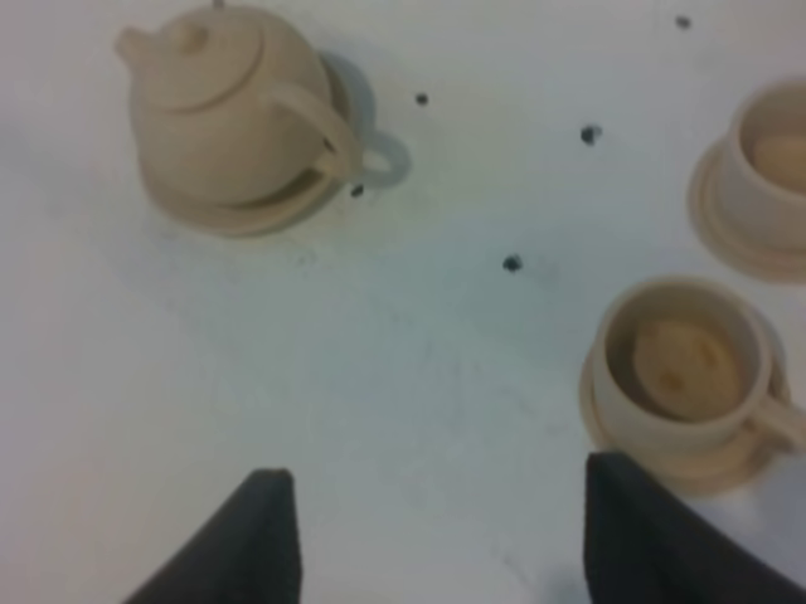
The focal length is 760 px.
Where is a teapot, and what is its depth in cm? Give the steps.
Pixel: (215, 106)
Edges: (133, 126), (328, 81)
Size in the image = √((328 - 133)² + (126 - 81)²) = 200 px
Actual size ≈ 8.6 cm
Depth = focal length · actual size / size in the image = 760 · 8.6 / 200 = 32.7 cm
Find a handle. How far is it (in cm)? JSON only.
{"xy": [321, 126], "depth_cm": 30.6}
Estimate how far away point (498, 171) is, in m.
0.352
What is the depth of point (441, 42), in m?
0.392
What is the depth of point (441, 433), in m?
0.307
